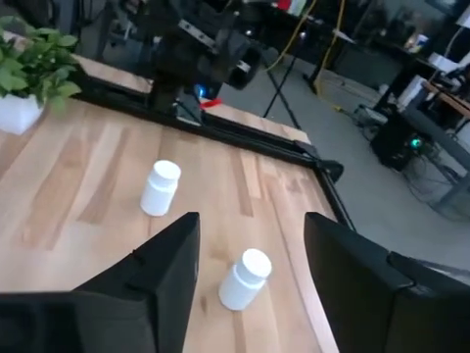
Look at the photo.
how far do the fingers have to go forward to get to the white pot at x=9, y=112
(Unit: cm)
Approx. 33 cm.
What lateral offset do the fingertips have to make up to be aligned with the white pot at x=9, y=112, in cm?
About 30 cm to the left, I think.
